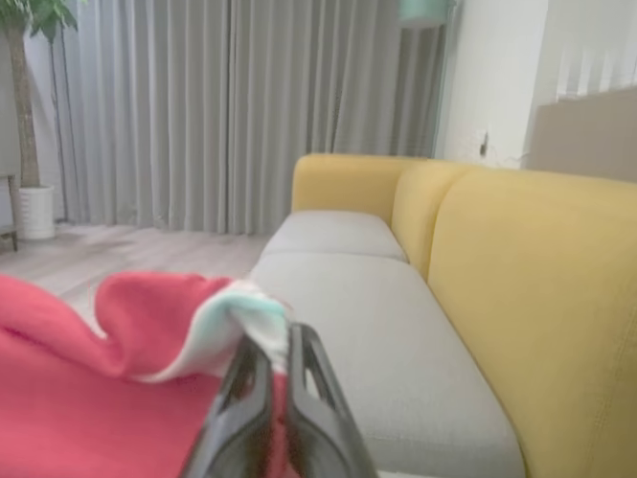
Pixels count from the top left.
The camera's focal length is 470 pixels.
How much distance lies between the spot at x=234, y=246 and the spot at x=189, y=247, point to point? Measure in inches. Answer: Around 12.6 inches, point to point.
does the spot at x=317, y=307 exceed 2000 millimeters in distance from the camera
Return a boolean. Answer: False
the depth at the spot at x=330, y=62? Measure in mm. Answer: It's 3709 millimeters away.
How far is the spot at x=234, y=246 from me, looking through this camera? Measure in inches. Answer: The depth is 133.7 inches.
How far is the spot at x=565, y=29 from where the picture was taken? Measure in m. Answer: That's 1.750 meters.
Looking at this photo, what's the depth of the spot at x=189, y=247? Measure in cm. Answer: I'd estimate 330.6 centimeters.
